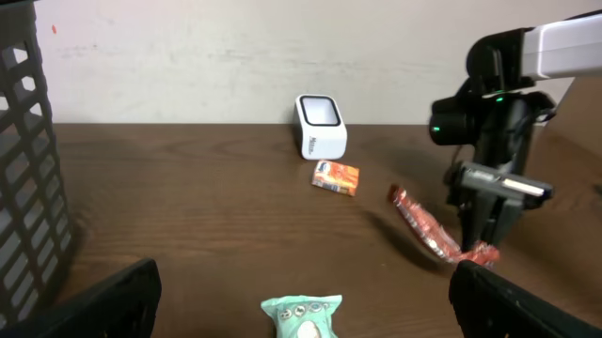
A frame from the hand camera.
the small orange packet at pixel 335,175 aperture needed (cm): 7
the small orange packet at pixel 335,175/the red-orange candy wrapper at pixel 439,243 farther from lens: small orange packet
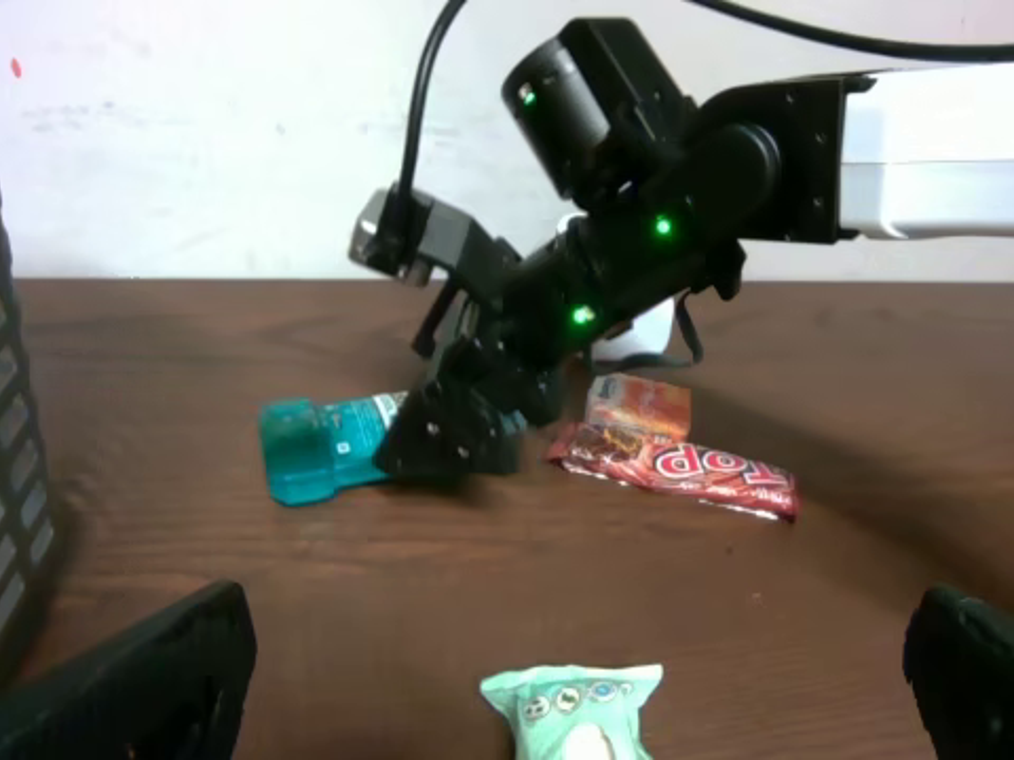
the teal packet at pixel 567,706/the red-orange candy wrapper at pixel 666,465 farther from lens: red-orange candy wrapper
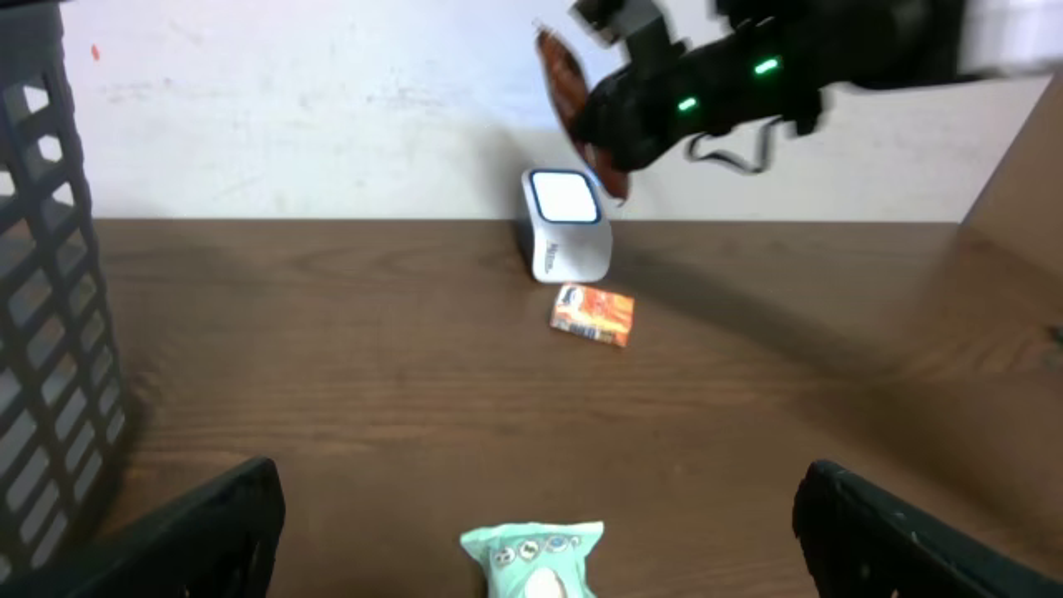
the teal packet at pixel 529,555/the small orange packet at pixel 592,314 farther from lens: small orange packet
